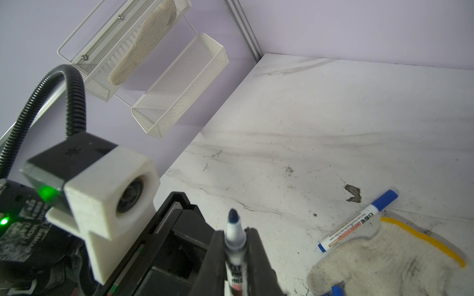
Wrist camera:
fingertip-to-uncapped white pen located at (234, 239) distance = 2 centimetres
